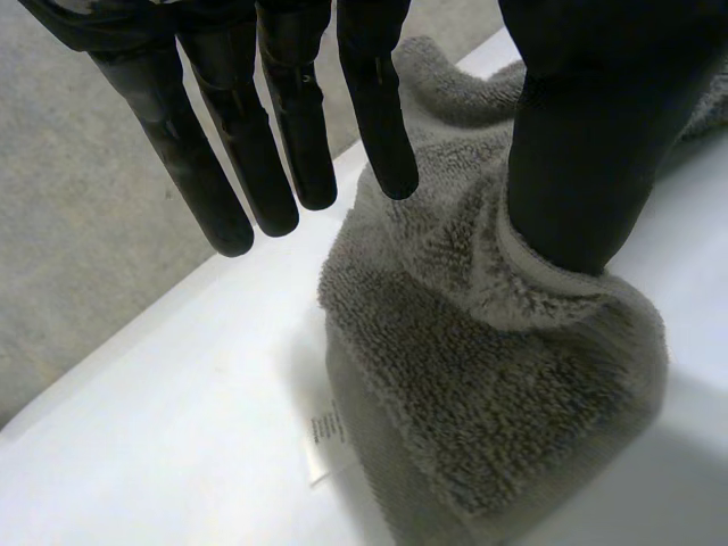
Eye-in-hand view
Depth of point (x=42, y=126) from the viewer (millimeters)?
Roughly 529 mm
How far does point (x=30, y=133) lie from the point of view of this shot (millimeters)?
Roughly 526 mm
How far away does point (x=123, y=197) sit from the point where this was shot (millimeters)?
Roughly 577 mm
Give me the depth of point (x=150, y=154). Answer in millimeters.
Roughly 577 mm
Compute the depth of point (x=484, y=63) in camera coordinates. Answer in millimeters.
Roughly 629 mm
What depth does the camera see point (x=18, y=331) at (millimeters)?
Roughly 565 mm
Give me the depth of point (x=108, y=126). Answer in millimeters.
Roughly 554 mm
